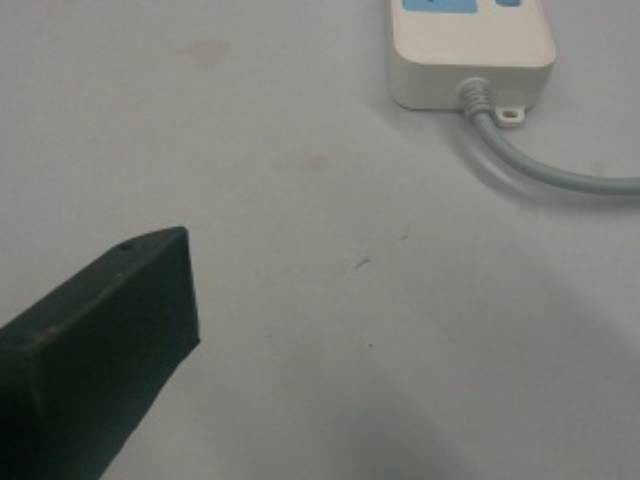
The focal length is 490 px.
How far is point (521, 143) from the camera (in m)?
0.216
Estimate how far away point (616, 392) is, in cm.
16.0
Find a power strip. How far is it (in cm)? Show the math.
Pixel: (472, 32)
Endpoints: (392, 36), (550, 36)
Span in the image = 550 - 392 = 158 px
Actual span ≈ 7.0 cm
Depth = focal length * actual span / span in the image = 490 * 7.0 / 158 = 21.7 cm
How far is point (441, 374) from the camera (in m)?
0.160
